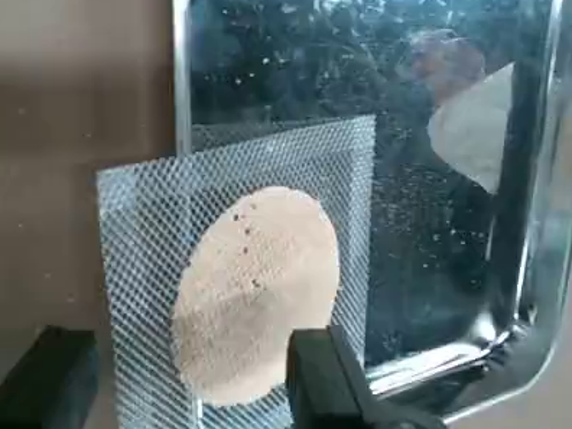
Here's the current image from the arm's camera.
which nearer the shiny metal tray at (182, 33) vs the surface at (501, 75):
shiny metal tray at (182, 33)
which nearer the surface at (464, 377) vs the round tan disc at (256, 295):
round tan disc at (256, 295)
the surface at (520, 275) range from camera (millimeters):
304
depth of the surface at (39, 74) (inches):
6.3
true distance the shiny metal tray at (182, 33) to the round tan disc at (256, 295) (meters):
0.095
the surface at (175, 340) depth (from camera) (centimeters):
18.2
